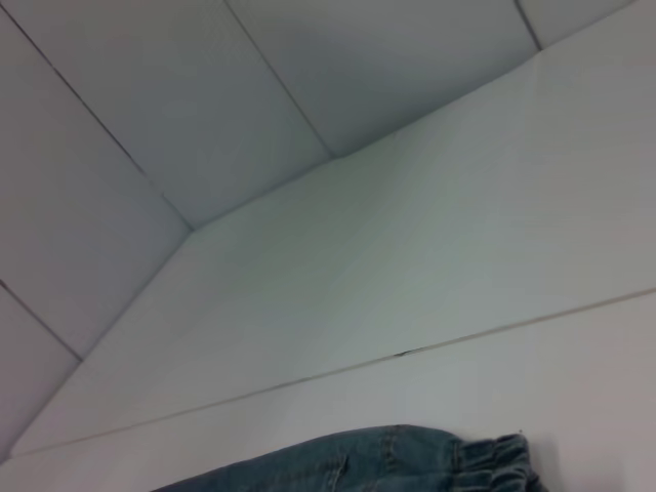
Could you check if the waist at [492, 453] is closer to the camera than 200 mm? No
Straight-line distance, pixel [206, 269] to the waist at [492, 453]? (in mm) 789
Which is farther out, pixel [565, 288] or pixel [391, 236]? pixel [391, 236]
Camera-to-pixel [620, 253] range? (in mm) 454
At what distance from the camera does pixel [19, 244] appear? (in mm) 1030
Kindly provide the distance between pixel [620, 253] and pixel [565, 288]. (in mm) 46
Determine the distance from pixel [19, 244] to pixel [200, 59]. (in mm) 432
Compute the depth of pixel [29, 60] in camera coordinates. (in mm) 1136
